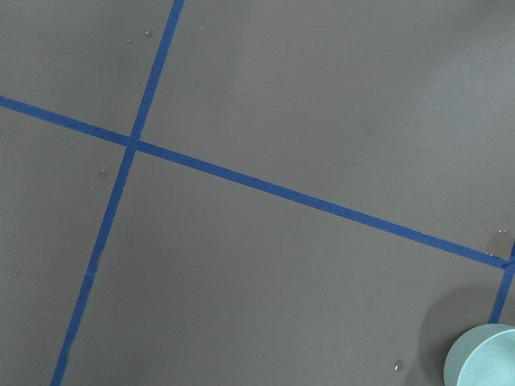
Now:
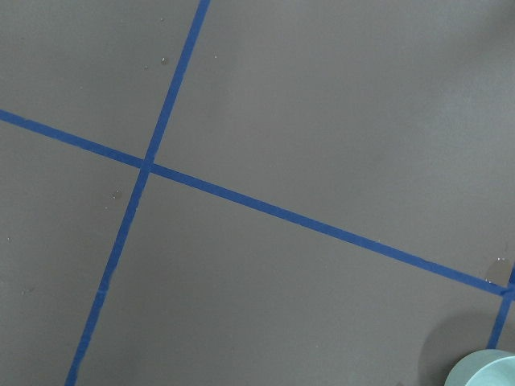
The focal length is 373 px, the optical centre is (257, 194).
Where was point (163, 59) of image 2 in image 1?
[147, 32]
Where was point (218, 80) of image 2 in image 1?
[204, 52]
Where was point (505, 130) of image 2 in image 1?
[504, 97]
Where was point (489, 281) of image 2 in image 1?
[490, 254]
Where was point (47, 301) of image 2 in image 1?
[34, 285]
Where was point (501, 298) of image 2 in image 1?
[503, 271]
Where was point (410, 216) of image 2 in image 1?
[407, 189]
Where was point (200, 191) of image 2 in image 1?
[189, 168]
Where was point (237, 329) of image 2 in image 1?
[231, 309]
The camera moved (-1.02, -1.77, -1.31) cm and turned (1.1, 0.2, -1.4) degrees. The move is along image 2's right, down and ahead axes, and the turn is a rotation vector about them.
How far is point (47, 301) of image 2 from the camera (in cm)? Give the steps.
Match in image 1: (34, 285)
Lens distortion: small
Without the rotation = (34, 285) rotated by (-1.1, -0.2, 1.4) degrees = (29, 287)
Parallax in x = 29 − 47 = -18 px
Pixels from centre = 29 − 257 = -228 px
Depth = (focal length × move right − pixels from centre × move ahead) ÷ parallax = (373 × (-1.02) − (-228) × (-1.31)) ÷ (-18) = (-380.46 − 298.68) ÷ (-18) = -679.14 ÷ (-18) = 37.7 cm
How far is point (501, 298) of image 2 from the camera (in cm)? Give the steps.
Match in image 1: (503, 271)
Lens distortion: small
Without the rotation = (503, 271) rotated by (-1.1, -0.2, 1.4) degrees = (500, 284)
Parallax in y = 284 − 298 = -14 px
Pixels from centre = 284 − 194 = 90 px
Depth = (focal length × move down − pixels from centre × move ahead) ÷ parallax = (373 × (-1.77) − 90 × (-1.31)) ÷ (-14) = (-660.21 − (-117.9)) ÷ (-14) = -542.31 ÷ (-14) = 38.7 cm
